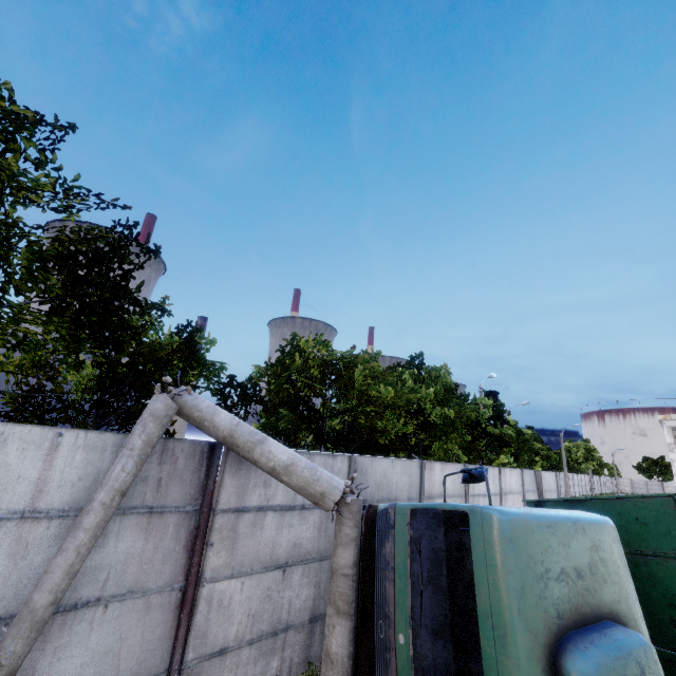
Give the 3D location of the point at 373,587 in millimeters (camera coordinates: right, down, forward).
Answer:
(528, 3730, 5047)

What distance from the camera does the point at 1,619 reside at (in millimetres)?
3424

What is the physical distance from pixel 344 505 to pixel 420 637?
174 centimetres

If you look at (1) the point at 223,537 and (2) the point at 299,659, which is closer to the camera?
(1) the point at 223,537

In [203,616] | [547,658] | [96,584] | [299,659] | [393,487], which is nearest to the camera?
[547,658]

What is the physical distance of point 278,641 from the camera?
543 centimetres

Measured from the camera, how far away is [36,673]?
354cm

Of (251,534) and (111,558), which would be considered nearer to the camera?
(111,558)

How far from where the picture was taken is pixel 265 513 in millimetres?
5500

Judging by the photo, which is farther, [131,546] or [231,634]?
[231,634]

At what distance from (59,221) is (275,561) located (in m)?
90.1

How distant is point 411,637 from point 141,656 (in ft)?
10.9

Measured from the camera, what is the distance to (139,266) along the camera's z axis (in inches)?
283

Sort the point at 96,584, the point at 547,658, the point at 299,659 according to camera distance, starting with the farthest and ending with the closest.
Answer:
1. the point at 299,659
2. the point at 96,584
3. the point at 547,658

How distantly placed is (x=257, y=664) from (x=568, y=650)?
14.6ft

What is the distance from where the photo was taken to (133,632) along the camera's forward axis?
13.7 feet

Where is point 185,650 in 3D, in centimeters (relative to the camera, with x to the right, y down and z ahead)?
(-202, 413, 448)

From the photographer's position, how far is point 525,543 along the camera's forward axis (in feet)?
11.6

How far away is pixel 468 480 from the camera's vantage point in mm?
4504

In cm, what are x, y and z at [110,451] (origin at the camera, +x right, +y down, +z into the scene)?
(-289, 144, 429)

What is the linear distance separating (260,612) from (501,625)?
3.75m

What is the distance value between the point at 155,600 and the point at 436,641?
3539 millimetres

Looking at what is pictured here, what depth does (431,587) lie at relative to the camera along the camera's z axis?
4.11 meters
